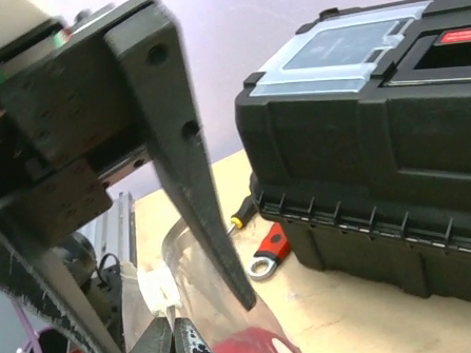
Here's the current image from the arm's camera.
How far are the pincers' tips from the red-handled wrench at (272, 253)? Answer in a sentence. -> Distance from the claw tips to the red-handled wrench at (272, 253) is estimated at 39.2 cm.
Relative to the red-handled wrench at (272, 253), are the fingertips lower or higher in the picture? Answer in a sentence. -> In the picture, the fingertips appear lower than the red-handled wrench at (272, 253).
